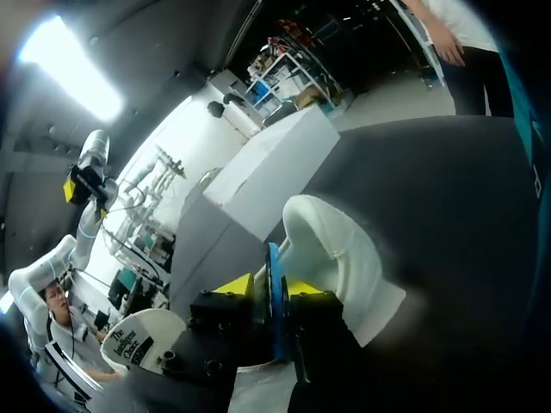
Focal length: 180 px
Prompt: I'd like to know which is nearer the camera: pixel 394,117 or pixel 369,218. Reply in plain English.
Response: Pixel 369,218 sits closer.

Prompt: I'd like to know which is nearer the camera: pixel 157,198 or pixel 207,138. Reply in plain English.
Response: Pixel 157,198 sits closer.

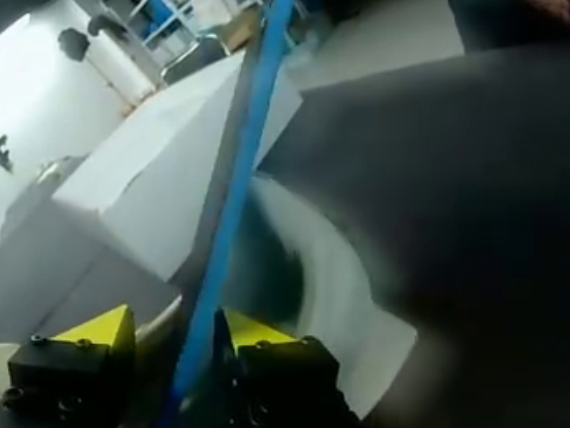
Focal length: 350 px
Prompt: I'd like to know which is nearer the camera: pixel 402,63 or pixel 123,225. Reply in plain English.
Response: Pixel 123,225 sits closer.

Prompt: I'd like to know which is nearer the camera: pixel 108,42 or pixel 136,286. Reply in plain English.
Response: Pixel 136,286 sits closer.

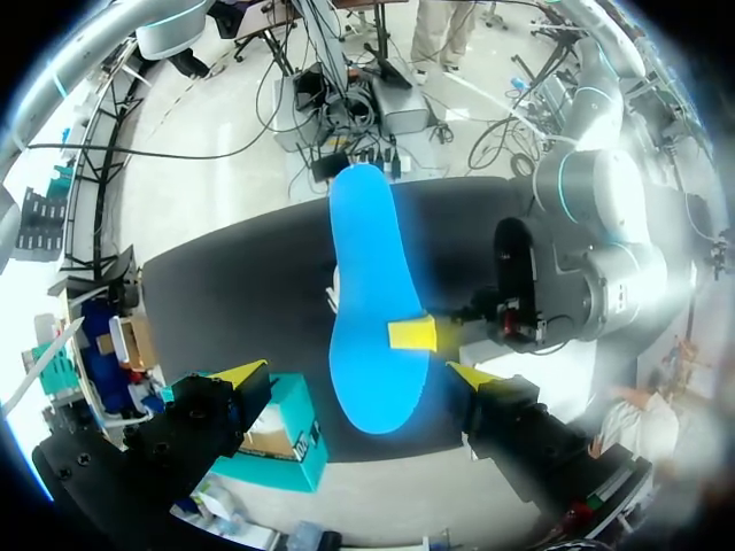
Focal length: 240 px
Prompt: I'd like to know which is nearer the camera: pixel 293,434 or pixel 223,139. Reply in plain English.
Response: Pixel 293,434 sits closer.

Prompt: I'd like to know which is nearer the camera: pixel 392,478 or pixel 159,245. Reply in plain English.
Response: Pixel 392,478 sits closer.

